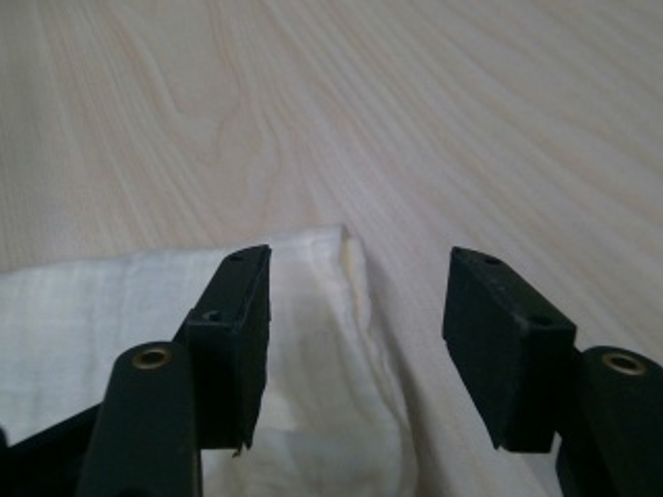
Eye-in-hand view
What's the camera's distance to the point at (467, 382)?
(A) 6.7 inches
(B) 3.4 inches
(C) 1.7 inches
(B) 3.4 inches
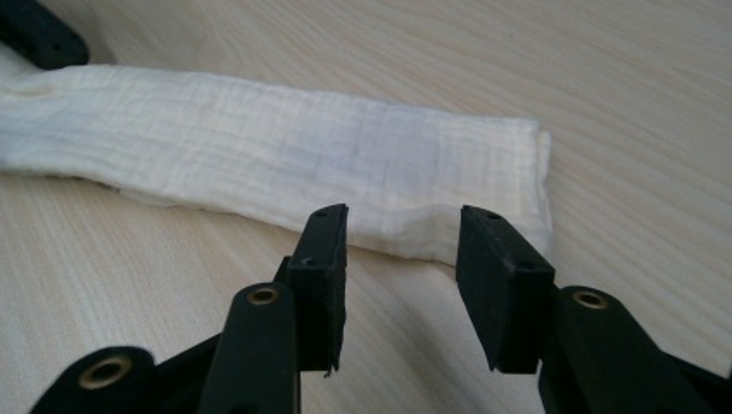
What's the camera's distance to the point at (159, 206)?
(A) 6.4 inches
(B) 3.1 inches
(A) 6.4 inches
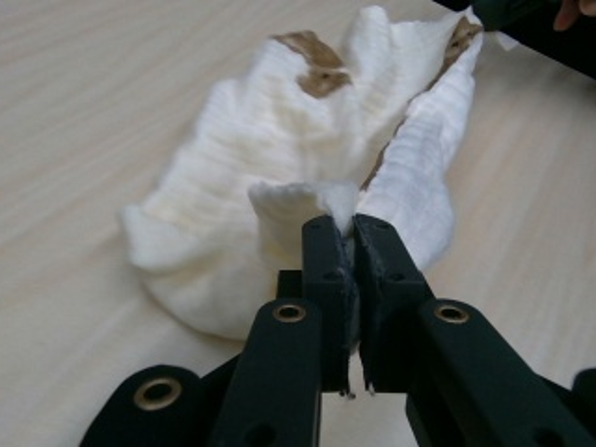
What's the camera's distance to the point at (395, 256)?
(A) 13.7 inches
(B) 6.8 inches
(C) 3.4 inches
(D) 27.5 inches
(C) 3.4 inches
